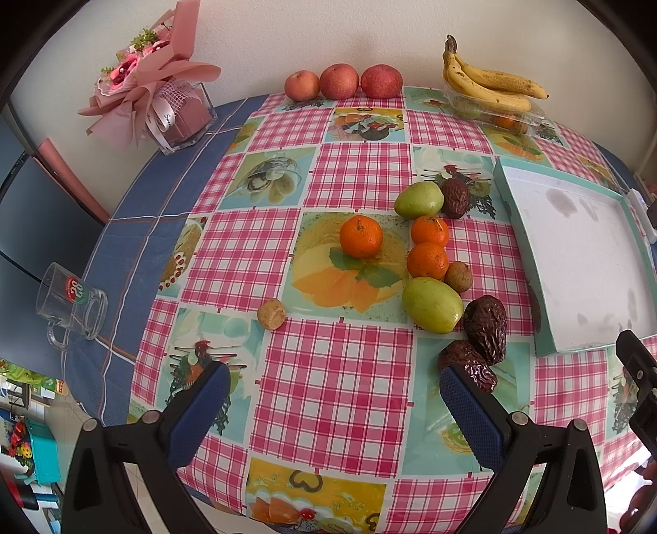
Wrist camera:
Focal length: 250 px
(1) Is it more than 100 millimetres from the camera to point (391,369)? Yes or no?
Solution: yes
(2) distance from camera to point (260,392)? (Unit: millimeters) Tell me briefly.
Solution: Approximately 196 millimetres.
(3) What distance is point (492,100) from the camera at? (Unit: millimeters) Tell me briefly.
Solution: I'd say 246 millimetres.
(4) As seen in the photo, which lies farther from the camera: point (181,185) or point (440,339)? Tell me briefly.
Solution: Looks like point (181,185).
